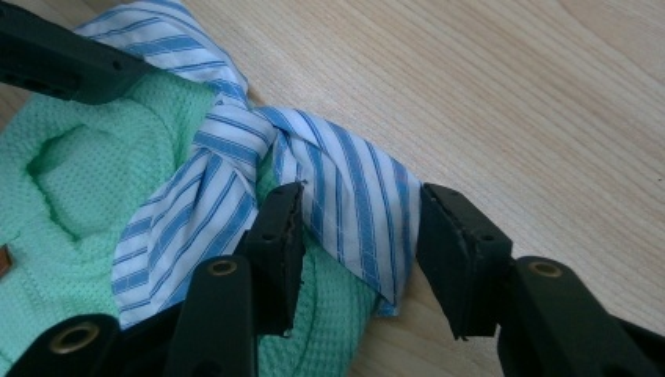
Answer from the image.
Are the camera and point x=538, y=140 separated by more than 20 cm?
No
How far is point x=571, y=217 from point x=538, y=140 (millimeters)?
27 mm or so.
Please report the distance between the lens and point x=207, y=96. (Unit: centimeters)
Depth: 11.5 cm.
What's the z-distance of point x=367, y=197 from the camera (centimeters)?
Approximately 9.1 cm.
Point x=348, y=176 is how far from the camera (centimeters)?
9.1 cm or so.
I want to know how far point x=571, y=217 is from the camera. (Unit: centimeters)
It's 11.1 cm away.
